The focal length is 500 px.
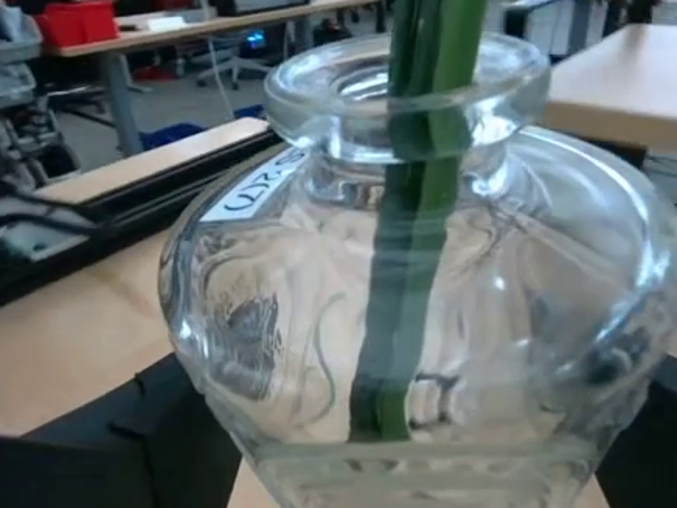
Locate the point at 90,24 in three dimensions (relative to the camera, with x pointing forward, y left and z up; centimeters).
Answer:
(179.6, 88.1, 81.9)

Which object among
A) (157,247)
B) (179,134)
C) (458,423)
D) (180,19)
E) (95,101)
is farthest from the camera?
(95,101)

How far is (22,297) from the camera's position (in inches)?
14.10

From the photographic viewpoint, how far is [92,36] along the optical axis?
180.7 cm

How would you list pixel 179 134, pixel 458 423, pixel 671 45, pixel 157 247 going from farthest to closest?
pixel 179 134 → pixel 157 247 → pixel 671 45 → pixel 458 423

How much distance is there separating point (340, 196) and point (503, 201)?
2.2 cm

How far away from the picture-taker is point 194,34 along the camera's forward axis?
2.04m

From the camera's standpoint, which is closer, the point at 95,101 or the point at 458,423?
the point at 458,423

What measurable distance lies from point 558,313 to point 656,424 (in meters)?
0.03

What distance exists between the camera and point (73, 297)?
355 mm

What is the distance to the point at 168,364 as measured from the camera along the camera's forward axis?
81mm

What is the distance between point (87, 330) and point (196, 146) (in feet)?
1.02

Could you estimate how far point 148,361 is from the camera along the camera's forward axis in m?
0.30

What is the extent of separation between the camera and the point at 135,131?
7.793 ft

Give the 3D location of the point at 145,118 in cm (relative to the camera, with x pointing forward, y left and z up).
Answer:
(338.8, 129.3, 90.6)

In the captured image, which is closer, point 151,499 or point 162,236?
point 151,499

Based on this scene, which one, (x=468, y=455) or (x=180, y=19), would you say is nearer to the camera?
(x=468, y=455)

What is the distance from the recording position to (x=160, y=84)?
14.013ft

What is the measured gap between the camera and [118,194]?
1.466 feet

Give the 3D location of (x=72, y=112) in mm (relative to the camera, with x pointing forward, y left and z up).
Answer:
(3657, 1921, 1021)

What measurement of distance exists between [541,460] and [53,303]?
0.36m

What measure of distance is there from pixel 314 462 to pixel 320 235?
0.03 m

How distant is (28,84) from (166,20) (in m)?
0.64
